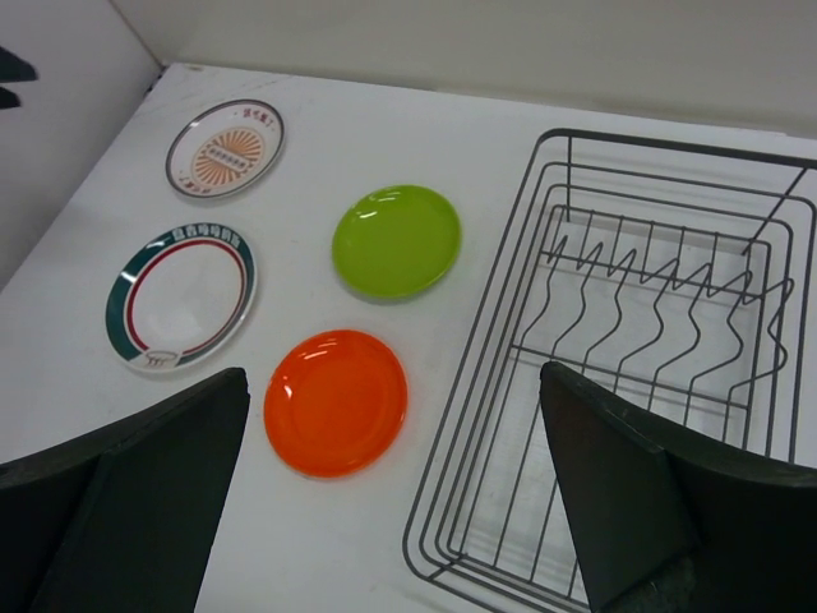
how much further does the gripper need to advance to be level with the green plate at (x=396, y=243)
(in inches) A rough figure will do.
14 inches along the approach axis.
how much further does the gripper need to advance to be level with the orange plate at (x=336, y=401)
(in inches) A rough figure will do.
7 inches along the approach axis.
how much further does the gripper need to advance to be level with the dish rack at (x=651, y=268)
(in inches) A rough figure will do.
11 inches along the approach axis.
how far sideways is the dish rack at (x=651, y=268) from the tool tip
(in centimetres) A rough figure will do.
25 centimetres to the right, more or less.
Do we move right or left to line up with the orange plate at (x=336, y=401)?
Looks like left.
